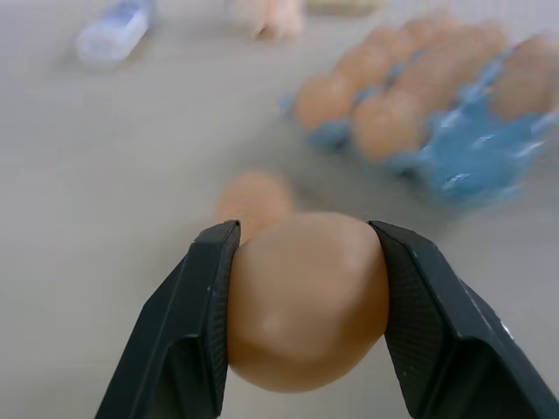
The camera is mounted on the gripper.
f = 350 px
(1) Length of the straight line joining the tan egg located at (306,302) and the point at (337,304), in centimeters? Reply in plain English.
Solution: The distance from the tan egg located at (306,302) to the point at (337,304) is 0.7 centimeters.
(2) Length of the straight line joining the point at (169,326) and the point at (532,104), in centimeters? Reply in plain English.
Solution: The distance from the point at (169,326) to the point at (532,104) is 25.2 centimeters.
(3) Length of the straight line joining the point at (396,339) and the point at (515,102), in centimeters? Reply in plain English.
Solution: The distance from the point at (396,339) to the point at (515,102) is 21.5 centimeters.
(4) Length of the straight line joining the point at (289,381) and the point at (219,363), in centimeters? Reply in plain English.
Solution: The distance from the point at (289,381) to the point at (219,363) is 1.8 centimeters.
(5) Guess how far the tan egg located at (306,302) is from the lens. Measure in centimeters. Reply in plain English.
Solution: The tan egg located at (306,302) appears at a camera distance of 7.6 centimeters.
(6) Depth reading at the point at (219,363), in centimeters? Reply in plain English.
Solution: The estimated depth of the point at (219,363) from the camera is 6.8 centimeters.
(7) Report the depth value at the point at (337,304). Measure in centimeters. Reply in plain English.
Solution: In this image, the depth of the point at (337,304) is roughly 7.6 centimeters.
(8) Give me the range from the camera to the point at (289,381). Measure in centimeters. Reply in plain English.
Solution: The distance between the lens and the point at (289,381) is 7.7 centimeters.
